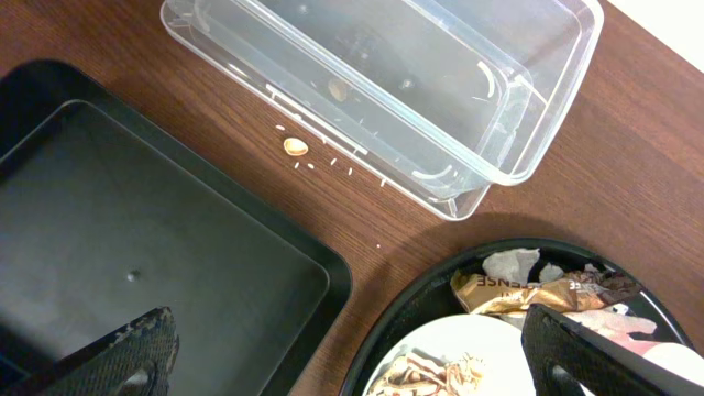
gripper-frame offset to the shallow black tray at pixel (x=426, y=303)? right: 6.1 centimetres, then down: 13.8 centimetres, then forward: 16.0 centimetres
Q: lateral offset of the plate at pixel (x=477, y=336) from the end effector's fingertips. right: 10.0 centimetres
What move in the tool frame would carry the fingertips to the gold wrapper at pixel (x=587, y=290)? right: 18.9 centimetres, then down: 12.0 centimetres, then forward: 15.3 centimetres
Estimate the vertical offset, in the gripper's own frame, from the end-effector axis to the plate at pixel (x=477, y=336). down: 15.2 centimetres
